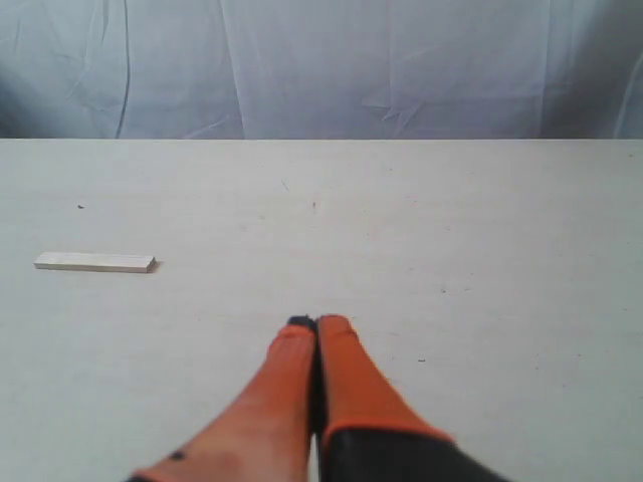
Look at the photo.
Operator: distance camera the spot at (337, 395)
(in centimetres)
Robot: Roughly 8.2 centimetres
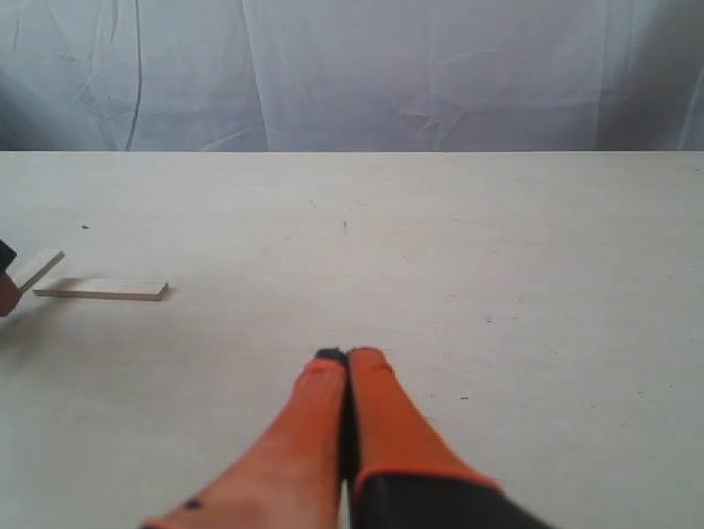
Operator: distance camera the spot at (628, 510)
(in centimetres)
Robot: Roughly 28.8 centimetres
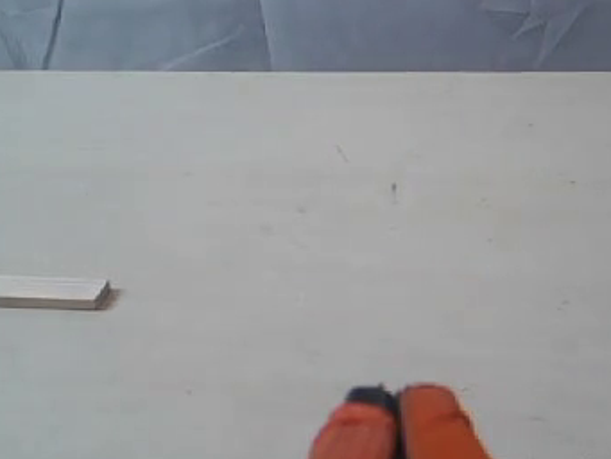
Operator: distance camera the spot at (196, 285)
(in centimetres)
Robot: Roughly 47.7 centimetres
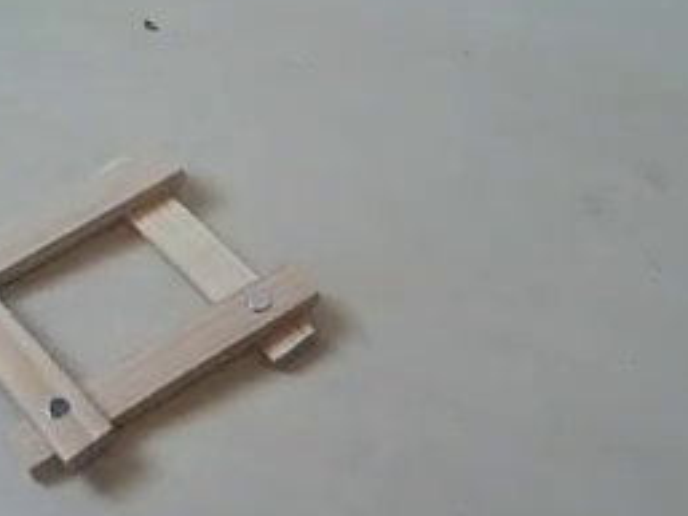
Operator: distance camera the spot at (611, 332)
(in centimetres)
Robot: Roughly 44.0 centimetres
